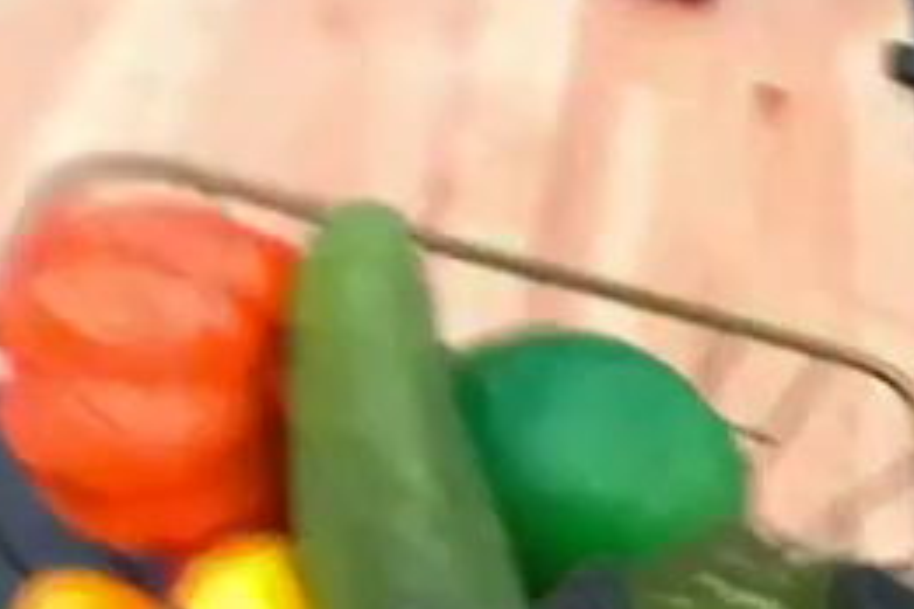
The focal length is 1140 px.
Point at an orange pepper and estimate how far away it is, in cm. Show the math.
Position in the image: (131, 344)
Opposite edges: (129, 552), (147, 199)
Size in pixels = sqrt((147 - 129)**2 + (552 - 199)**2) = 353 px
Physical size ~ 7.3 cm
Depth = focal length * physical size / size in pixels = 1140 * 7.3 / 353 = 23.6 cm
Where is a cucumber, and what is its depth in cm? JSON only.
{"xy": [379, 453], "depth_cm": 21.4}
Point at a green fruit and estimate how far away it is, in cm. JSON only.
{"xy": [597, 446], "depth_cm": 24.9}
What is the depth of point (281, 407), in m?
0.24
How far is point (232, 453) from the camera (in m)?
0.23
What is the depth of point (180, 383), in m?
0.22
